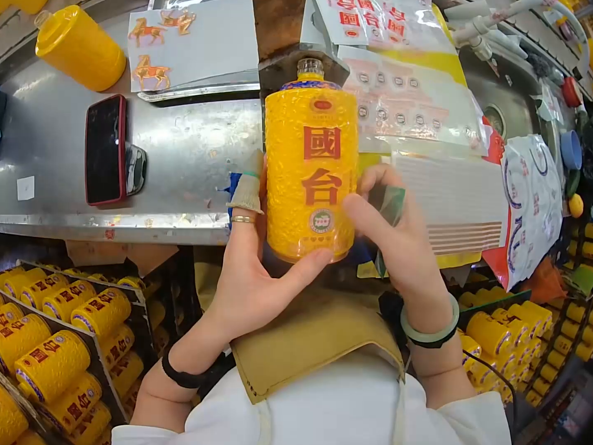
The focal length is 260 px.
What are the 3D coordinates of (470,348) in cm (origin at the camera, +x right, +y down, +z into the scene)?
(44.1, 31.4, 46.3)

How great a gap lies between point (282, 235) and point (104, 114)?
1.097ft

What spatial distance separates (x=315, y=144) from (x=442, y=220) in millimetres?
251

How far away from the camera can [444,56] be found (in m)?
0.328

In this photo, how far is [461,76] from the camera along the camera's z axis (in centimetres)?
33.1

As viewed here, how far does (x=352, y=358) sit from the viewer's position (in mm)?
209

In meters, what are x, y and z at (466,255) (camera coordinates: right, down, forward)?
(0.289, 0.060, 0.357)

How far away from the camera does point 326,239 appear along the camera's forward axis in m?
0.218

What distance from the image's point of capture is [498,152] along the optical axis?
0.356 metres

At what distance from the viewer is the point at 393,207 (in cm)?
21.6

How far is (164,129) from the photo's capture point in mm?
309

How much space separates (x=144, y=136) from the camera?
0.307 metres

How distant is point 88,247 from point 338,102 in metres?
0.735

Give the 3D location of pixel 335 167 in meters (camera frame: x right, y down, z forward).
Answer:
(0.032, -0.043, 0.201)

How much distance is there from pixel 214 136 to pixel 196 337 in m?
0.252

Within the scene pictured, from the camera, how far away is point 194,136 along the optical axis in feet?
1.029
